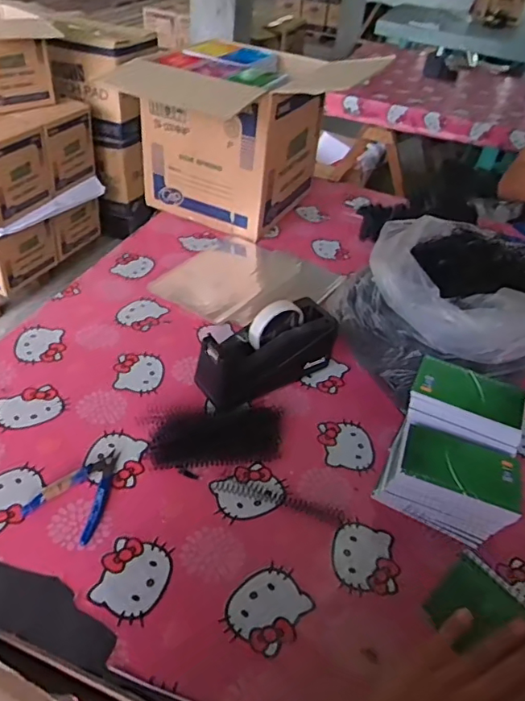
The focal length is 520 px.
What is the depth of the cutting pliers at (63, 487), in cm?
60.9
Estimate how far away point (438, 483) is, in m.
0.58
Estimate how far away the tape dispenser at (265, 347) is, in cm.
74.8
